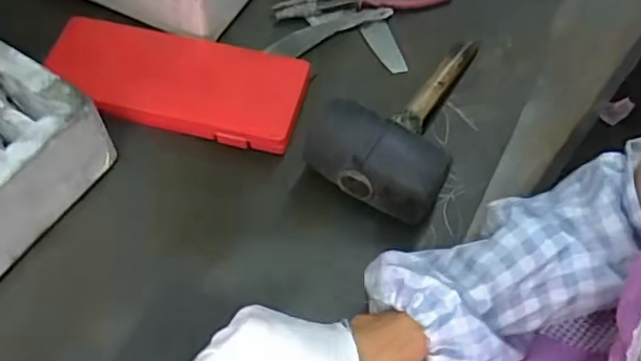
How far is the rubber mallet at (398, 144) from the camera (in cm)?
55.8
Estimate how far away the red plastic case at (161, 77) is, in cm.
60.1
